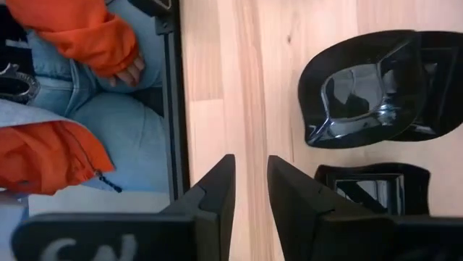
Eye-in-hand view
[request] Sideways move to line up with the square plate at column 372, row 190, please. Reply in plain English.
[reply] Roughly 12.2 cm right.
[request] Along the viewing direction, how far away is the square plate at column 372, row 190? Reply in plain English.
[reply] About 21.6 cm from the camera.
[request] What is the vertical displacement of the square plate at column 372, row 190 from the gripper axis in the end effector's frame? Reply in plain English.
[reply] The square plate at column 372, row 190 is 7.2 cm down.
